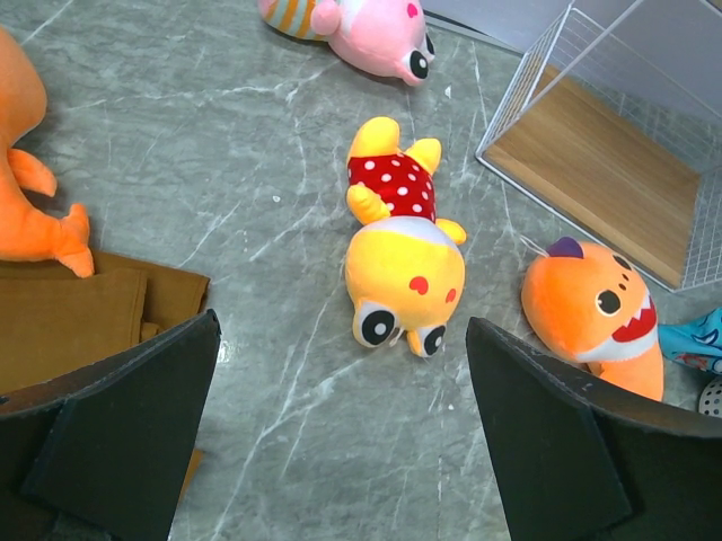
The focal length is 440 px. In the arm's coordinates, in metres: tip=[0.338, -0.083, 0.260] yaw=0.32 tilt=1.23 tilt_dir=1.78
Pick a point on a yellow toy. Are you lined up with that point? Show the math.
Yellow toy: at (404, 262)
Going straight down, the gripper lands at: (260, 384)
Gap right in the picture ≈ 0.091 m
Gap up in the picture ≈ 0.088 m
Picture right, in the arm's axes = (cos(yaw), sin(yaw)) = (cos(0.32), sin(0.32)) = (0.949, 0.315)
Picture up, in the arm's axes = (-sin(yaw), cos(yaw)) = (-0.315, 0.949)
Move = gap right × picture right + gap up × picture up = 0.091 × (0.949, 0.315) + 0.088 × (-0.315, 0.949) = (0.059, 0.112) m
New position = tip + move = (0.338, -0.083) + (0.059, 0.112) = (0.397, 0.029) m
Distance to move = √(0.059² + 0.112²) = 0.127 m
Lined up (within 0.02 m)? 0.127 ≥ 0.02, so no
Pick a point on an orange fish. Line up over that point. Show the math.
Orange fish: at (588, 304)
Going straight down, the gripper lands at: (260, 384)
Gap right in the picture ≈ 0.265 m
Gap up in the picture ≈ 0.070 m
Picture right, in the arm's axes = (cos(yaw), sin(yaw)) = (cos(0.32), sin(0.32)) = (0.949, 0.315)
Picture up, in the arm's axes = (-sin(yaw), cos(yaw)) = (-0.315, 0.949)
Move = gap right × picture right + gap up × picture up = 0.265 × (0.949, 0.315) + 0.070 × (-0.315, 0.949) = (0.229, 0.150) m
New position = tip + move = (0.338, -0.083) + (0.229, 0.150) = (0.567, 0.067) m
Distance to move = √(0.229² + 0.150²) = 0.274 m
Already lined up (within 0.02 m)? 0.274 ≥ 0.02, so no
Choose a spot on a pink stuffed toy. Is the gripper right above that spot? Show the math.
Pink stuffed toy: at (379, 36)
Going straight down, the gripper lands at: (260, 384)
Gap right in the picture ≈ 0.074 m
Gap up in the picture ≈ 0.318 m
Picture right, in the arm's axes = (cos(yaw), sin(yaw)) = (cos(0.32), sin(0.32)) = (0.949, 0.315)
Picture up, in the arm's axes = (-sin(yaw), cos(yaw)) = (-0.315, 0.949)
Move = gap right × picture right + gap up × picture up = 0.074 × (0.949, 0.315) + 0.318 × (-0.315, 0.949) = (-0.030, 0.325) m
New position = tip + move = (0.338, -0.083) + (-0.030, 0.325) = (0.308, 0.242) m
Distance to move = √((-0.030)² + 0.325²) = 0.326 m
Lined up (within 0.02 m)? 0.326 ≥ 0.02, so no
